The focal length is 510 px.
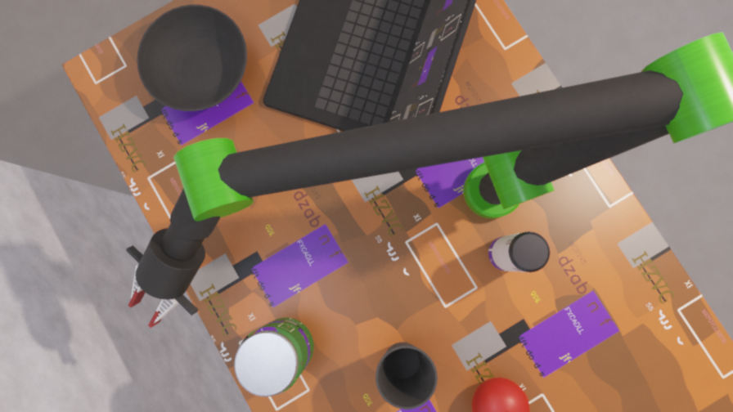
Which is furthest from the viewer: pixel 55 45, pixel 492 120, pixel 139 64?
pixel 55 45

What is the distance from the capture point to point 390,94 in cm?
81.3

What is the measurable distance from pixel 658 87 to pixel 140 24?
30.50 inches

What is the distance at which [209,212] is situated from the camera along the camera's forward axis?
54.0 cm

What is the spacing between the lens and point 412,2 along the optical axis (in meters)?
0.829

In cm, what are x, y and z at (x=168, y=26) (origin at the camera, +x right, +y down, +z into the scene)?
(-31.3, -28.3, 81.0)

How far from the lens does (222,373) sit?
1444 mm

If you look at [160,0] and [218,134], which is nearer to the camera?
[218,134]

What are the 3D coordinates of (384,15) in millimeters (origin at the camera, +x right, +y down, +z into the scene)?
(30, -308, 827)

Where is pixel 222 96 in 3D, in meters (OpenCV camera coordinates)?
(-0.228, -0.172, 0.809)

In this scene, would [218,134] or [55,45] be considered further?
[55,45]

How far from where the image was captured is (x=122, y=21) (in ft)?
6.063

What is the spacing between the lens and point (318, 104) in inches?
32.01

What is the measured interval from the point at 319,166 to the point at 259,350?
0.276 metres

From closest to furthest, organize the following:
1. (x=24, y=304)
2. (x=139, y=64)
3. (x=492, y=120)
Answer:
1. (x=492, y=120)
2. (x=139, y=64)
3. (x=24, y=304)

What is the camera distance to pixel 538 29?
1.804 meters

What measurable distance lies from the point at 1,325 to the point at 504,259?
752mm

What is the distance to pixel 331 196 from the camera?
2.656 feet

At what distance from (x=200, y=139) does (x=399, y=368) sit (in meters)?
0.477

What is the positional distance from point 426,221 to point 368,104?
0.207 meters

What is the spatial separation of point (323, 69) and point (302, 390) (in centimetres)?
50.2

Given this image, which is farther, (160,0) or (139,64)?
(160,0)

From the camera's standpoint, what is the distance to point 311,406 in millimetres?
775
